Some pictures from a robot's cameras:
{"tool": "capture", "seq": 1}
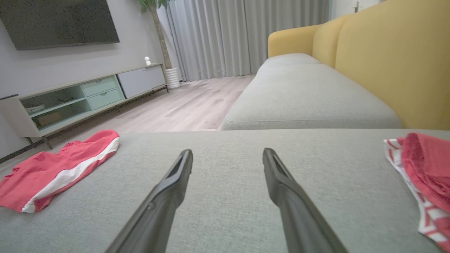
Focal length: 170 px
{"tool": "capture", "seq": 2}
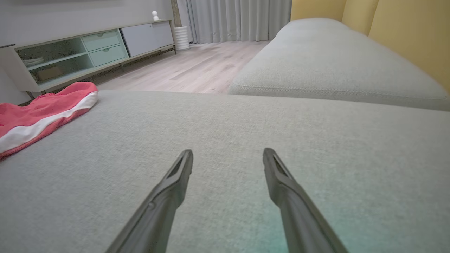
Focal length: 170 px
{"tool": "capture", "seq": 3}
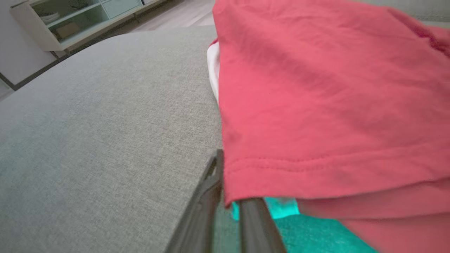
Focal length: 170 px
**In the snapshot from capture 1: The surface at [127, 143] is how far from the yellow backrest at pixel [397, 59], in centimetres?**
87.2 centimetres

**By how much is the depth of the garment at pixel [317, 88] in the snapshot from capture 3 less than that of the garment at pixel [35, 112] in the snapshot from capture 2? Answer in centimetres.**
18.7 centimetres

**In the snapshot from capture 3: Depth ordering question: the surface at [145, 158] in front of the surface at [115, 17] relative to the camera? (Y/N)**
Y

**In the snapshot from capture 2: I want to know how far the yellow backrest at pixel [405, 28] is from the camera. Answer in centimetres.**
64.9 centimetres

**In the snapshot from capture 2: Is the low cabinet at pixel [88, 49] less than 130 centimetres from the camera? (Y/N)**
N

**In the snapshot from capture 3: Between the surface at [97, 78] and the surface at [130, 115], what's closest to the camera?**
the surface at [130, 115]

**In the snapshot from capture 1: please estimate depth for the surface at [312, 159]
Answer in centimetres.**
27.3 centimetres

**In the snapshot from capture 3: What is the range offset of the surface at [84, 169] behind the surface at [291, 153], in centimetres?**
5.3 centimetres

